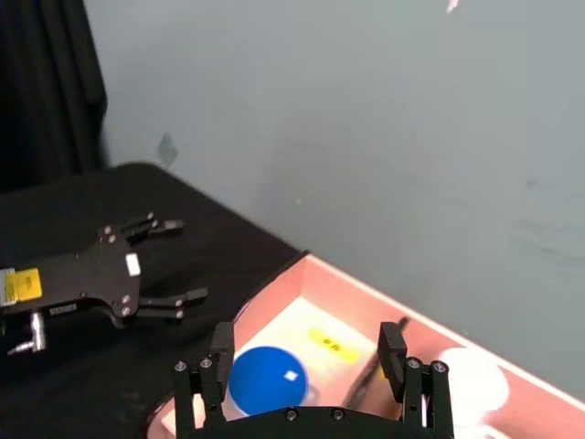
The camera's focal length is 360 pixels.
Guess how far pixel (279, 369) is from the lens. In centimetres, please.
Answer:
28.2 cm.
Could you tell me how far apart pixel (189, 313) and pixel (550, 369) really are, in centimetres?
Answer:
42.7 cm.
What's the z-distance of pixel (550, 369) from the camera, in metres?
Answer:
0.406 m.
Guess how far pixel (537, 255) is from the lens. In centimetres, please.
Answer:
37.3 cm.
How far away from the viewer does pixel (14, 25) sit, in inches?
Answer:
26.7 in.
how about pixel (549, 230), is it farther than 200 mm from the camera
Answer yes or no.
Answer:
Yes.
